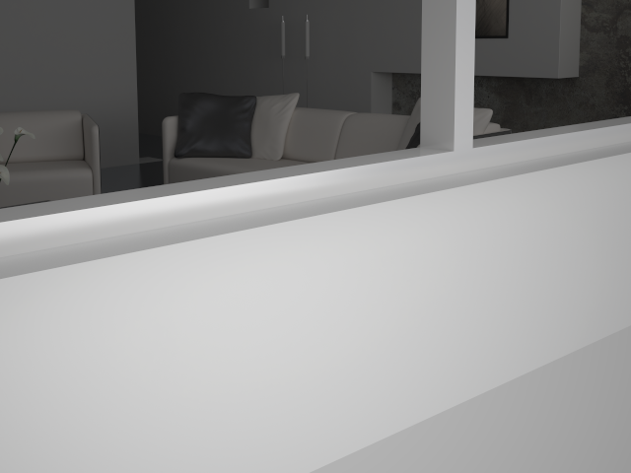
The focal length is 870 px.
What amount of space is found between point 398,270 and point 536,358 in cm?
91

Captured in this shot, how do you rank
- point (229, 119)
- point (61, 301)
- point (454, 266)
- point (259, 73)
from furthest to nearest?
1. point (259, 73)
2. point (229, 119)
3. point (454, 266)
4. point (61, 301)

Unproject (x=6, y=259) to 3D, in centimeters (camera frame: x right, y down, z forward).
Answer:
(-51, 4, 143)

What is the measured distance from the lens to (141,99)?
34.7 feet

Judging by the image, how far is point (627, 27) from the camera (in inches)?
249

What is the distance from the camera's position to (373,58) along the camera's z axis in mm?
7738

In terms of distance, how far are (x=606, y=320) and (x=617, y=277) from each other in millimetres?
181

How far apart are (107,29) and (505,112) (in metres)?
3.61

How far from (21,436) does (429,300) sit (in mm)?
1377

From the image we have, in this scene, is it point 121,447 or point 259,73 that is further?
point 259,73

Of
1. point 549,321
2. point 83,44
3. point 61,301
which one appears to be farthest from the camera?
point 83,44

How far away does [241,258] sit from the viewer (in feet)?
7.32

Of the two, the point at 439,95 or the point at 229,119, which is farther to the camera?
the point at 229,119

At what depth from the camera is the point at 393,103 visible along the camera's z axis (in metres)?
8.02

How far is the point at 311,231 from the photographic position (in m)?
2.39

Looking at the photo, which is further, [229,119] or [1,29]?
[1,29]

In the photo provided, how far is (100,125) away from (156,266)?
6.13 m

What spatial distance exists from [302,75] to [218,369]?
6.48m

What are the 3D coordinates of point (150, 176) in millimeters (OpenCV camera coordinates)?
(-1439, -517, 7478)

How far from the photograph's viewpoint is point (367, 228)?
2.55 meters

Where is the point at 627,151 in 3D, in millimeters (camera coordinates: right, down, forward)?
(936, -260, 2673)

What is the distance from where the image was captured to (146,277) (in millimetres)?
2035

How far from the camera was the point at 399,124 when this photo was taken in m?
5.36
